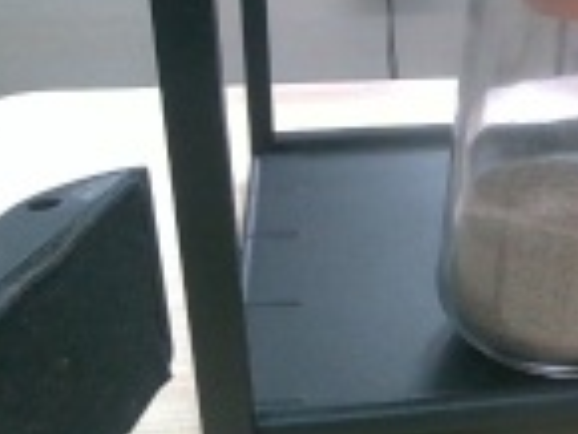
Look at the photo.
From the viewpoint, point (344, 169) is farther than point (336, 244) by approximately 7.9cm.
Point (364, 137) lies at roughly 46.1cm from the camera.
The z-distance from the camera to point (552, 240) is 23.6cm.
By my estimate, point (416, 5) is 174.3cm from the camera.
Along the camera's viewing axis, point (57, 284) is 8.0cm out.
